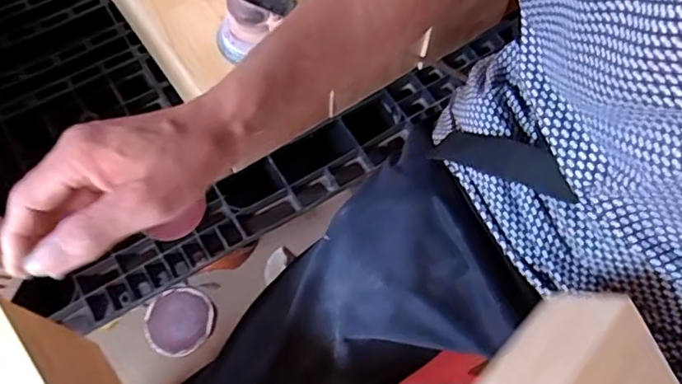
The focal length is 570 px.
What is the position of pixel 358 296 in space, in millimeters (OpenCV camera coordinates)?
(14, 84, 459)

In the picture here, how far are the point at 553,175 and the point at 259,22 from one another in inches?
20.83

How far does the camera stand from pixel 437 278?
1.496 ft

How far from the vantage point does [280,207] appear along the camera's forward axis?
986mm

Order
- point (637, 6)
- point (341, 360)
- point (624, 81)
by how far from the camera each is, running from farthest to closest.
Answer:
point (341, 360)
point (624, 81)
point (637, 6)

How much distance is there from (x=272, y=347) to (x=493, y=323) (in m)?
0.182

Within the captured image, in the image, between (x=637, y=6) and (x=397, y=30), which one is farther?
(x=397, y=30)

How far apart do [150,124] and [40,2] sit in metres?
0.943

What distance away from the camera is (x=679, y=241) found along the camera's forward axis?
0.368 meters

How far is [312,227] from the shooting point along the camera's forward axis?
1073mm

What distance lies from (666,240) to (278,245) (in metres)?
0.761

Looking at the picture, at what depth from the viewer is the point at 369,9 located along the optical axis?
15.36 inches

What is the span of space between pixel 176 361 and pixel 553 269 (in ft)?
2.398

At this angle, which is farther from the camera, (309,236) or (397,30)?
(309,236)

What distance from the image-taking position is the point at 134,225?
32.3 cm

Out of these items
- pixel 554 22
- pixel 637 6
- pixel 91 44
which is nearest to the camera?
pixel 637 6

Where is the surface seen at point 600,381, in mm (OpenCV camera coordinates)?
(143, 105, 313)

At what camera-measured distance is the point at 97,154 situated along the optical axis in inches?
12.74

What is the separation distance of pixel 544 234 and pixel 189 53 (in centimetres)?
62.6

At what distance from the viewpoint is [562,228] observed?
1.411 feet

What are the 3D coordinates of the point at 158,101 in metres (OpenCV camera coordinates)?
(-0.332, -0.164, 1.035)

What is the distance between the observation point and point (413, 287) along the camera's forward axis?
45.1cm
